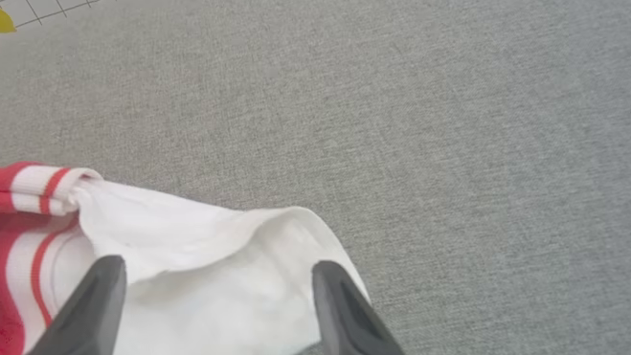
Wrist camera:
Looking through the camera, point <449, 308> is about 17.3 cm away.
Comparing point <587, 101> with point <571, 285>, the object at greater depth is point <587, 101>.
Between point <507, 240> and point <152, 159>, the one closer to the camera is point <507, 240>.
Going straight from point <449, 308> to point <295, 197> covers 7.1 cm.
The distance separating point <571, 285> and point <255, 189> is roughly 11.8 cm.
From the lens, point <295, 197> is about 20.3 cm away.
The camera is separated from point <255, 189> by 20.7 cm.
